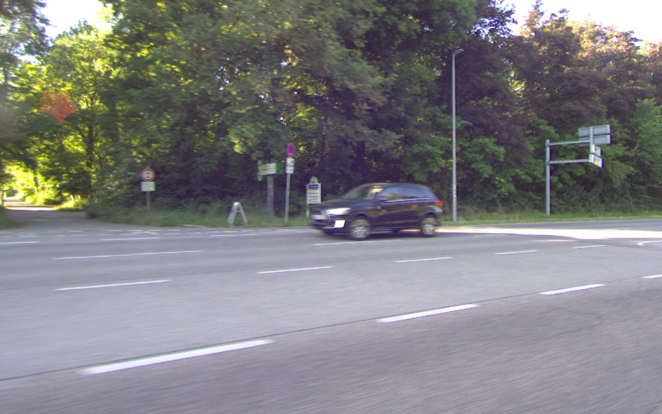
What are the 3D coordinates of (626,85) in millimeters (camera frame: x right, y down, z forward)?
(22245, -8819, 36454)

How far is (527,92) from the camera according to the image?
3285cm

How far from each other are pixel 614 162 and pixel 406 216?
25341 mm

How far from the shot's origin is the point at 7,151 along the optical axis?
20319mm

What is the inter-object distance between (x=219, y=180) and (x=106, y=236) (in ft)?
45.2

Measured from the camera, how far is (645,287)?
7374 mm

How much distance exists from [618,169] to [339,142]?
73.5ft

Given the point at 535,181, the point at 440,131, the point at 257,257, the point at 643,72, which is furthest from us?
the point at 643,72

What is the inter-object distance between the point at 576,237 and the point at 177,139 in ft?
62.4

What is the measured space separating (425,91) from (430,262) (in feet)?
61.7

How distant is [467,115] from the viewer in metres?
26.3

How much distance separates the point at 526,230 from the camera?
16.5m

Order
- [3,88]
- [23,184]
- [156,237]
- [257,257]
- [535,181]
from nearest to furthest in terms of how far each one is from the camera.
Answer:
[257,257]
[156,237]
[3,88]
[535,181]
[23,184]

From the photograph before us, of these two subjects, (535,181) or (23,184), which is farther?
(23,184)

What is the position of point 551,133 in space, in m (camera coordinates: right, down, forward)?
(14.14, -4.58, 30.92)

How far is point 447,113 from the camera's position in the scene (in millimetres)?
25393

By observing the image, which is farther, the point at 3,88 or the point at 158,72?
the point at 3,88

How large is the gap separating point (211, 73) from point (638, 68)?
120 ft

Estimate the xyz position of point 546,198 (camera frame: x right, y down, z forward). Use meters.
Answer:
(14.08, -0.56, 31.77)

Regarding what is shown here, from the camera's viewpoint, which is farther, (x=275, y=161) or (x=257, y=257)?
(x=275, y=161)

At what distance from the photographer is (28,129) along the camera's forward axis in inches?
796

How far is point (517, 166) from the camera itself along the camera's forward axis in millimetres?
30056

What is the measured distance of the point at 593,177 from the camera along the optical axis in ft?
111
